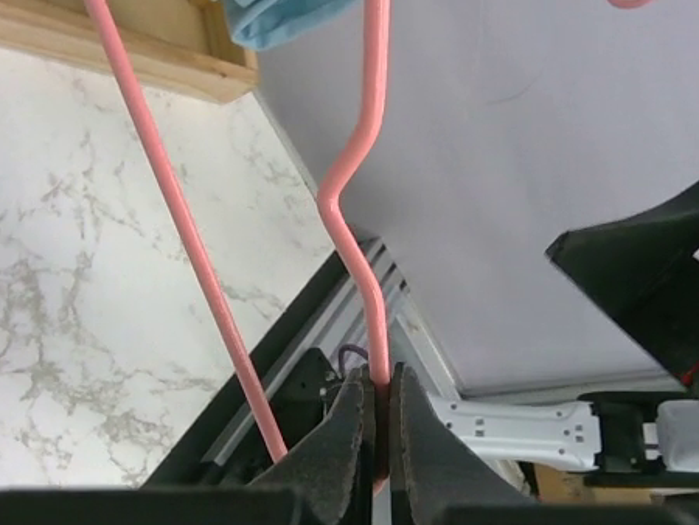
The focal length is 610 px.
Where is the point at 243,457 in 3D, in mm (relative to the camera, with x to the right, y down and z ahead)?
(-96, 177, 550)

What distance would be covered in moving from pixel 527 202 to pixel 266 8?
371 millimetres

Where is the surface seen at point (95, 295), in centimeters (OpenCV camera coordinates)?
(-19.7, 2.7, 48.6)

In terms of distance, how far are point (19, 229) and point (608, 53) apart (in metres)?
0.525

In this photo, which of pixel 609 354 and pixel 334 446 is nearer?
pixel 334 446

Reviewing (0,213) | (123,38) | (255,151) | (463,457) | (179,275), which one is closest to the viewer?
(463,457)

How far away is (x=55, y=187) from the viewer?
0.481 m

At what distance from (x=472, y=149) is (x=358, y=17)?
18.6 centimetres

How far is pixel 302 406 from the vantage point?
23.07 inches

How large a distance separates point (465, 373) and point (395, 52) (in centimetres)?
47.3

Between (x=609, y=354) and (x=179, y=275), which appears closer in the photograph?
(x=179, y=275)

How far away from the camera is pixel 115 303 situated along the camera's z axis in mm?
497

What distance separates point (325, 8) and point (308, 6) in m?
0.014

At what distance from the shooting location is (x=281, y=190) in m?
0.686

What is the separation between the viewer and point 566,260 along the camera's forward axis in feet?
0.827

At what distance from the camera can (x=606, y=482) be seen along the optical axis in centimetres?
55.3

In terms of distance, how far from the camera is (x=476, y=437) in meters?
0.526

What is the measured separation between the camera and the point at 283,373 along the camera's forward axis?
624 millimetres

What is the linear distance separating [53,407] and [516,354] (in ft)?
1.951

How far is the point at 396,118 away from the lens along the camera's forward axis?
704 millimetres

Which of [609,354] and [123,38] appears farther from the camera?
[609,354]

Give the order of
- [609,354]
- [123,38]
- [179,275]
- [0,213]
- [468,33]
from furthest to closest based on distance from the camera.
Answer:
1. [609,354]
2. [468,33]
3. [179,275]
4. [123,38]
5. [0,213]

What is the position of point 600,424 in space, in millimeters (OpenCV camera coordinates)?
(235, 152, 548)
